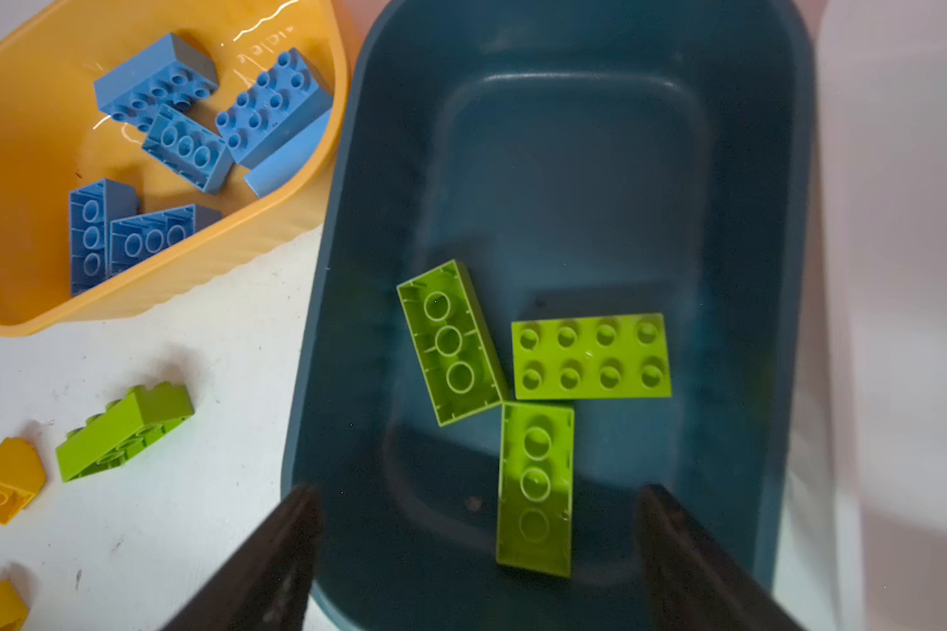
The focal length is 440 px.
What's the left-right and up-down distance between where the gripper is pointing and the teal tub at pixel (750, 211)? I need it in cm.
10.4 cm to the right, 3.1 cm up
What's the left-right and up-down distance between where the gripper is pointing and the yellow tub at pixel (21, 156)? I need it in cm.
27.9 cm to the left, 2.0 cm up
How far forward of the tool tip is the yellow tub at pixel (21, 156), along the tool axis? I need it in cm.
21.4 cm
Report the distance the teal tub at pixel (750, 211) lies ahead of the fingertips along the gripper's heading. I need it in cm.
8.8 cm
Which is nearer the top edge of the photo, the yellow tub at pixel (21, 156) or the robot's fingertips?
the yellow tub at pixel (21, 156)
